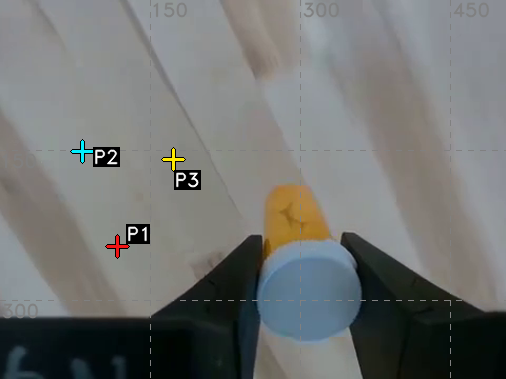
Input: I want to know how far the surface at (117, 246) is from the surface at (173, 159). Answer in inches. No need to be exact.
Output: 3 in.
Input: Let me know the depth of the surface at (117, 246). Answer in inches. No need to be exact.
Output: 9 in.
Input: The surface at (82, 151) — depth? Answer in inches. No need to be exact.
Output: 8 in.
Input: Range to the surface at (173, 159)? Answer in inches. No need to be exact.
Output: 8 in.
